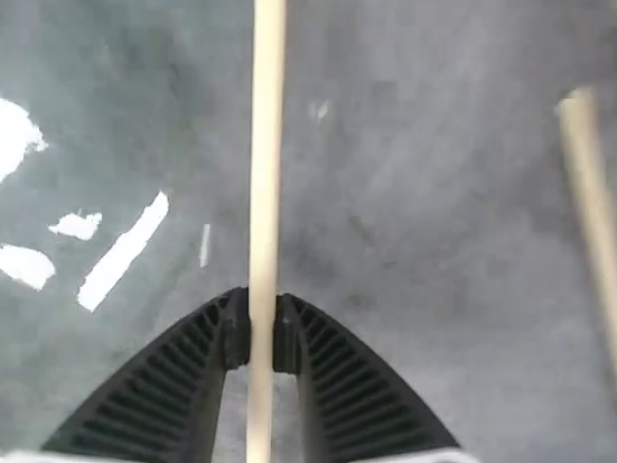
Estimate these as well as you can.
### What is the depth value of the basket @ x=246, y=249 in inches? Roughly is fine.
I don't see the basket anywhere in the frame.

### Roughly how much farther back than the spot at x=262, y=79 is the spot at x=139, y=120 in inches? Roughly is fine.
Seen from the camera, the spot at x=139, y=120 lies further off than the spot at x=262, y=79 by about 1in.

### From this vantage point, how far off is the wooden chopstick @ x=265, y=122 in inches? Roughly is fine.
The z-distance from the camera to the wooden chopstick @ x=265, y=122 is 4in.

